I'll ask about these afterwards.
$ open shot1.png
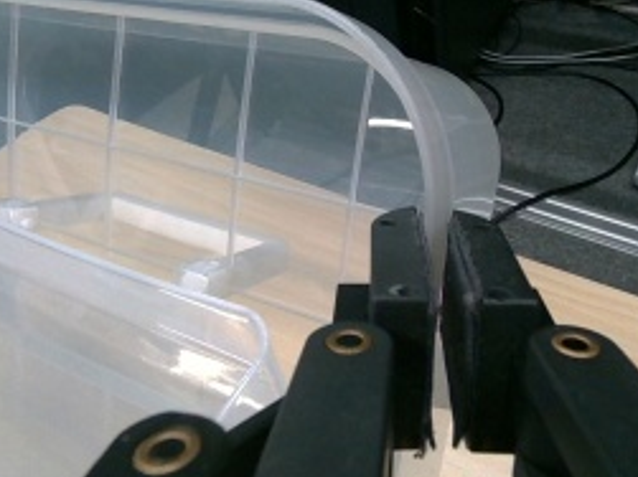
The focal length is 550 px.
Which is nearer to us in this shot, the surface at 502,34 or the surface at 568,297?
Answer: surface at 568,297
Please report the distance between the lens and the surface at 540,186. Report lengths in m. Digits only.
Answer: 1.276
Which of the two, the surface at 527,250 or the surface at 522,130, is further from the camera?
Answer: surface at 522,130
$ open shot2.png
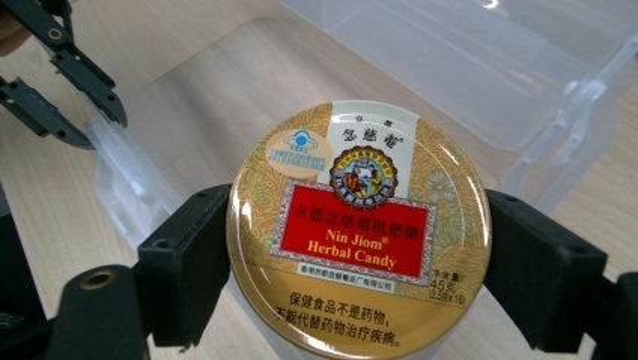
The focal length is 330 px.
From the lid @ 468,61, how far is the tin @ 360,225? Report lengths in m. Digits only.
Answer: 0.284
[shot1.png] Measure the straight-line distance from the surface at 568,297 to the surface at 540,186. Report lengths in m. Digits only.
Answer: 1.042
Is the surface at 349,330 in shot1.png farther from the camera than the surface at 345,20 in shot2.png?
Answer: no
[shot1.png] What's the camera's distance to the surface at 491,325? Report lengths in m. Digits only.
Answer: 0.073
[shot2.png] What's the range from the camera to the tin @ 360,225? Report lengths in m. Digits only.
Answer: 0.080
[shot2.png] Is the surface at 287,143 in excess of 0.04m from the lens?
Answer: yes
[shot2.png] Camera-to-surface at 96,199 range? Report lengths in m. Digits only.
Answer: 0.266
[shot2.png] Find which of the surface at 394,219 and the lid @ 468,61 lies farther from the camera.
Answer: lid @ 468,61
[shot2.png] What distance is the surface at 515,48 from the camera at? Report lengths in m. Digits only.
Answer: 0.305
